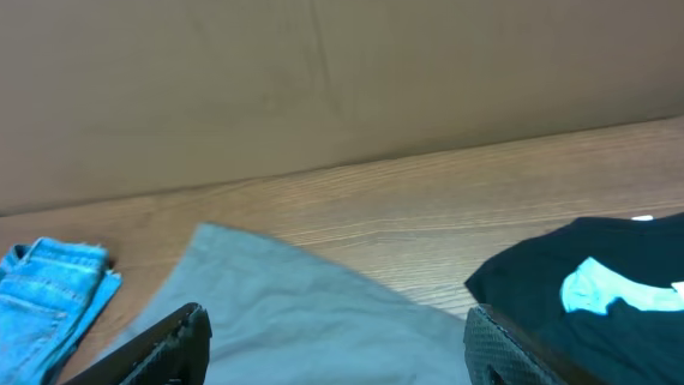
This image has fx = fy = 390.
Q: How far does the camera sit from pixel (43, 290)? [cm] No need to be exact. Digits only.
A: 65
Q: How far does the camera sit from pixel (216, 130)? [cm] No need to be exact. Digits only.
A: 64
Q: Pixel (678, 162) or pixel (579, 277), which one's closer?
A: pixel (579, 277)
